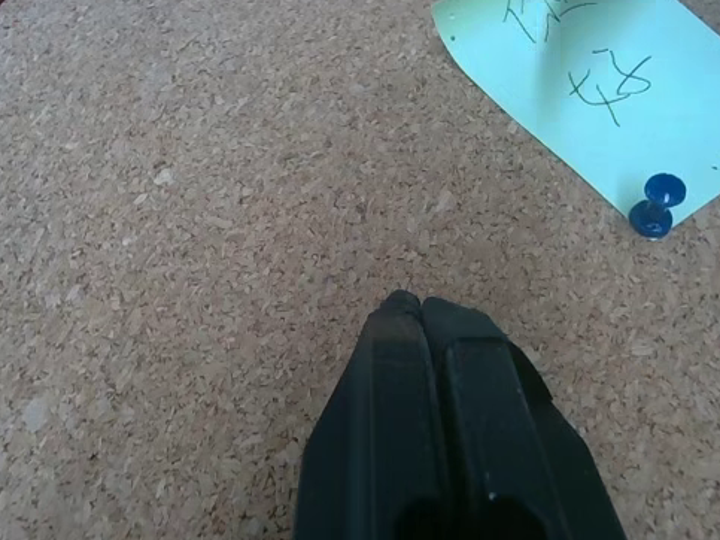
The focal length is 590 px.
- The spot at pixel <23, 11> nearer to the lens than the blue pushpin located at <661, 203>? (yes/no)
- No
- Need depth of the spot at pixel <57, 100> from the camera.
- Roughly 15 centimeters
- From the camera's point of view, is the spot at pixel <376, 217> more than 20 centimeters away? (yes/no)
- No
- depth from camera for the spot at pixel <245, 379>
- Roughly 11 centimeters
